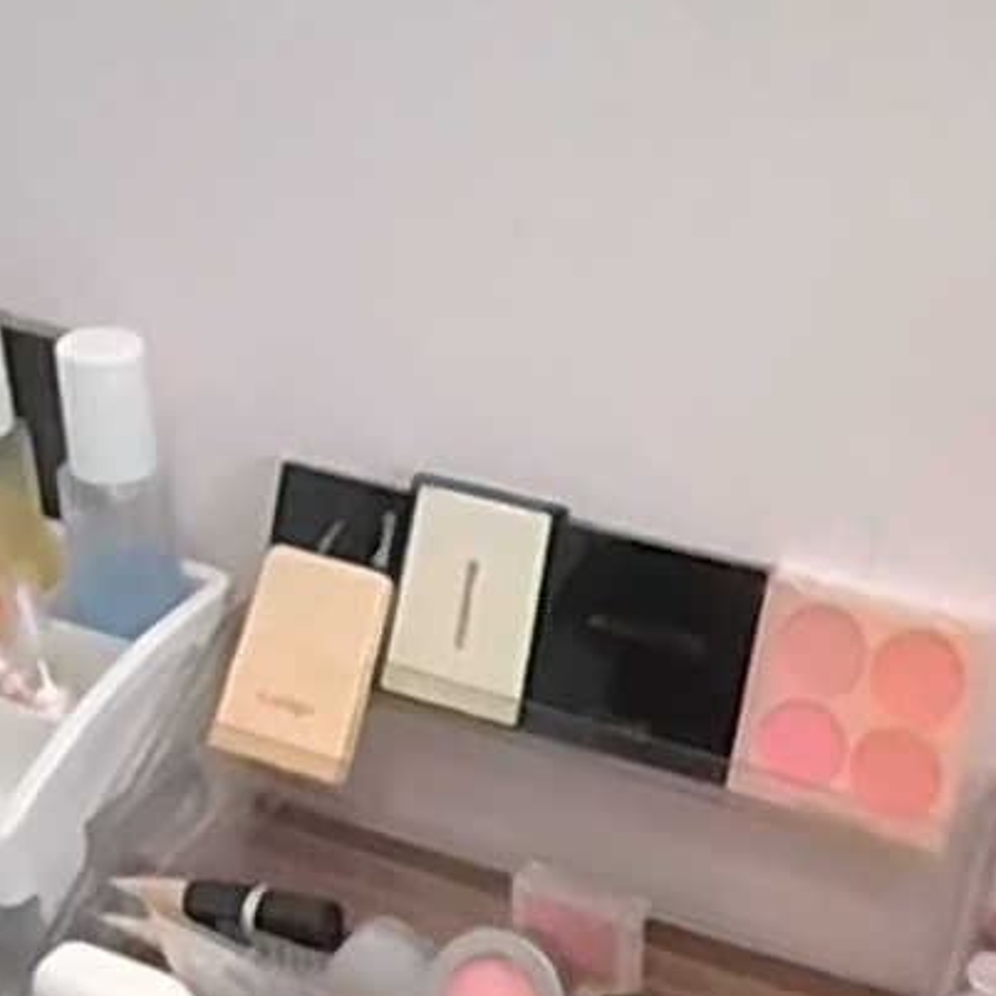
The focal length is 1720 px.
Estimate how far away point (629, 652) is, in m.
0.586
